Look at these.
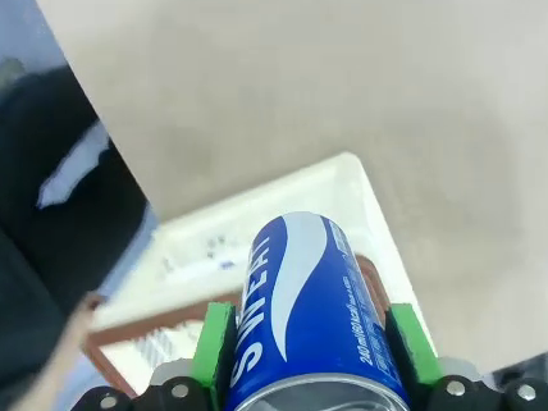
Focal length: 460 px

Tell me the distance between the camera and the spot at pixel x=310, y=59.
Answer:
It's roughly 43.2 centimeters from the lens.
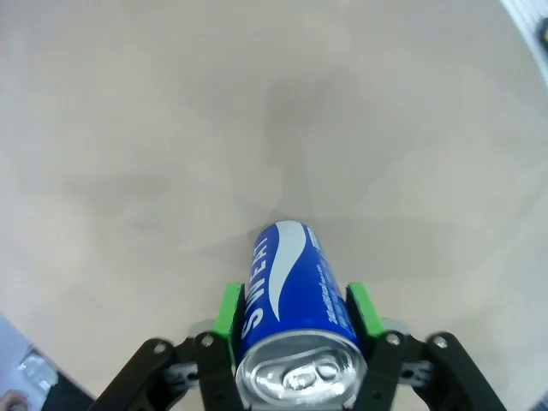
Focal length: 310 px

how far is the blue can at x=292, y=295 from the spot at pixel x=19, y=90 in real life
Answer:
Roughly 26.4 centimeters.
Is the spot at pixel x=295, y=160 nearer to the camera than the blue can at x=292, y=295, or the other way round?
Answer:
The blue can at x=292, y=295 sits closer.
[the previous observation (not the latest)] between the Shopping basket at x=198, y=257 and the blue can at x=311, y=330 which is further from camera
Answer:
the Shopping basket
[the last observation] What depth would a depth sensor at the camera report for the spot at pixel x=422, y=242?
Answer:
Somewhere near 23.7 centimeters.
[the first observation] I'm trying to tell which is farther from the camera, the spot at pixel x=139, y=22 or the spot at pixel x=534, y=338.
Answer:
The spot at pixel x=534, y=338, I'd say.
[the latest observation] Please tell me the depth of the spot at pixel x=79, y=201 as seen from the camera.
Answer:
Approximately 21.1 centimeters.
